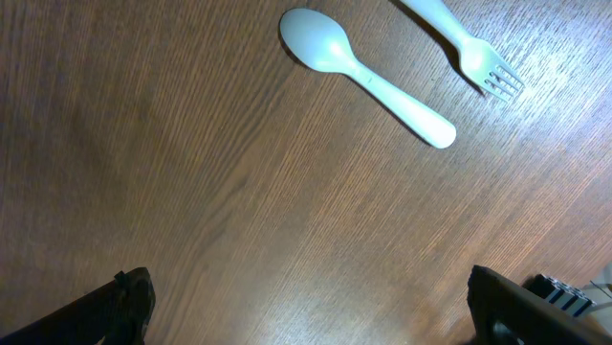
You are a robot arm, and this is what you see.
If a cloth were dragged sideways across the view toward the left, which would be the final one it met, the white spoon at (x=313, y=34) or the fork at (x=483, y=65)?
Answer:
the white spoon
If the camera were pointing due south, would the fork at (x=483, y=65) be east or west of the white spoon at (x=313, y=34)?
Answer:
west
